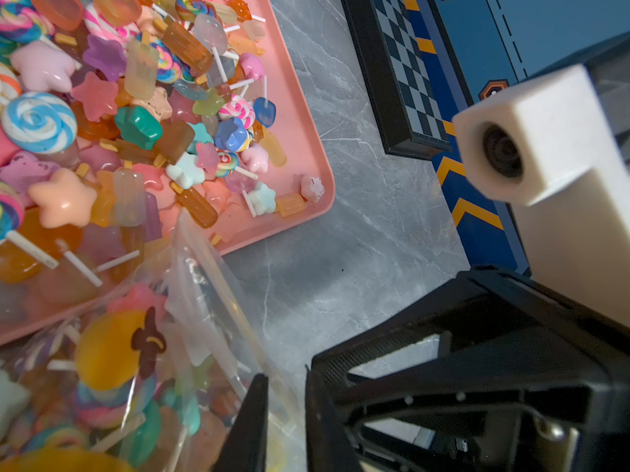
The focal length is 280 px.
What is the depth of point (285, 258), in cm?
22.7
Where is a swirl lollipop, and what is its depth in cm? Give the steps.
Location: (40, 127)
Edges: (18, 145), (62, 101)
Apparent span = sqrt((62 - 18)**2 + (145 - 101)**2) = 62 px
Physical span ~ 2.7 cm
Depth = focal length * physical span / apparent span = 280 * 2.7 / 62 = 12.2 cm
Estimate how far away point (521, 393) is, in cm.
8.4
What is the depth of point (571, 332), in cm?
9.1
